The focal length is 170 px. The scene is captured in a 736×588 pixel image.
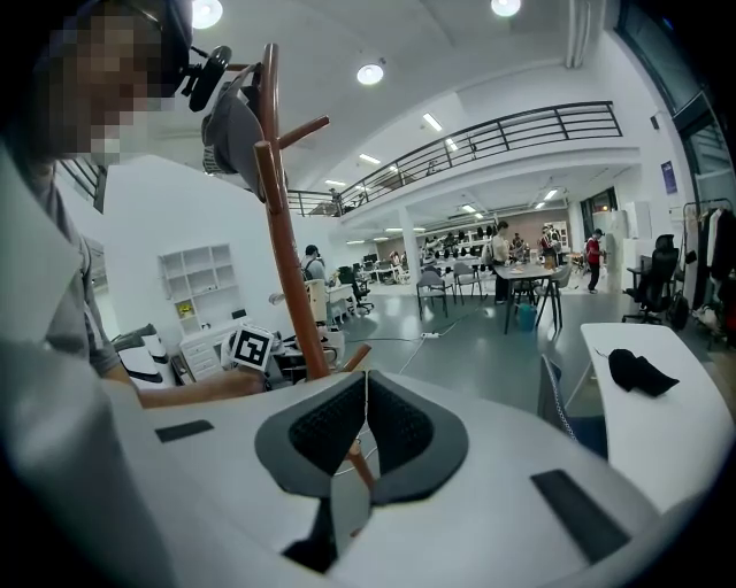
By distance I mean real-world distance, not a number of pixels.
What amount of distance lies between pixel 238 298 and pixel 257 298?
0.957 feet

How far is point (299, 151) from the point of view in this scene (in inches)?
192.25

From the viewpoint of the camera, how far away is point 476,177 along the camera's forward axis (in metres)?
2.81

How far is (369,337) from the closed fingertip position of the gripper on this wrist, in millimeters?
2739

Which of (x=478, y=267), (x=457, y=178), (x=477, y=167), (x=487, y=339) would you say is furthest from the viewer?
(x=478, y=267)

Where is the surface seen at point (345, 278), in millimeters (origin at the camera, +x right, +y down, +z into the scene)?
(-542, -211, 3673)

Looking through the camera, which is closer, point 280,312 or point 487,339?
point 487,339

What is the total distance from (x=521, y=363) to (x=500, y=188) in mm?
4019

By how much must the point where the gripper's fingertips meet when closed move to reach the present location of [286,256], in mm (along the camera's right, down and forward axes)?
(-104, -95, 109)

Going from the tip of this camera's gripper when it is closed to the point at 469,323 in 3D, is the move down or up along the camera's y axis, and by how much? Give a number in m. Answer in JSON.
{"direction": "down", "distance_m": 0.487}

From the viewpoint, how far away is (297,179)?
20.756 feet

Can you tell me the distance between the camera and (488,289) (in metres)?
3.67

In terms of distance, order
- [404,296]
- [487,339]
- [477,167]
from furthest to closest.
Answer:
1. [404,296]
2. [477,167]
3. [487,339]

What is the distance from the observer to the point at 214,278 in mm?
1937

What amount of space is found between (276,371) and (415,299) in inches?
164.01

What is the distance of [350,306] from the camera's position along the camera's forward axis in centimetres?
383.4

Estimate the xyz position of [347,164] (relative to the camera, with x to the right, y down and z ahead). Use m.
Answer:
(-0.968, -5.202, 6.358)

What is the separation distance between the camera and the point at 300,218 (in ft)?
10.60

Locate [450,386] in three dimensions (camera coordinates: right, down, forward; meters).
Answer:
(0.731, 0.908, 1.394)

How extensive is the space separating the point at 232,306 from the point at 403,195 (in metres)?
4.16

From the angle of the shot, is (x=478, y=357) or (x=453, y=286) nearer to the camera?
(x=478, y=357)

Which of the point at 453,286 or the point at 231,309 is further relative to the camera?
the point at 453,286

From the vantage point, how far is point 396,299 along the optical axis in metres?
4.65

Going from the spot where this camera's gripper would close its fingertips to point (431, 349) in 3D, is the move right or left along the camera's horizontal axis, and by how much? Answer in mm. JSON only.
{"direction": "right", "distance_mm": 770}

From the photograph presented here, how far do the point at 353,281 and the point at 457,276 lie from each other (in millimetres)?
2132

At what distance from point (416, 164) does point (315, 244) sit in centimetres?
337.0

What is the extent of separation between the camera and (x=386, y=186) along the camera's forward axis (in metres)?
4.23
